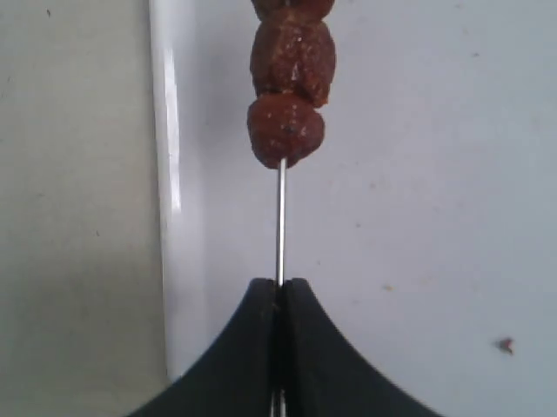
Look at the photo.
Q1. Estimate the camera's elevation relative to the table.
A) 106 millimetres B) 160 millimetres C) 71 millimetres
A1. B)

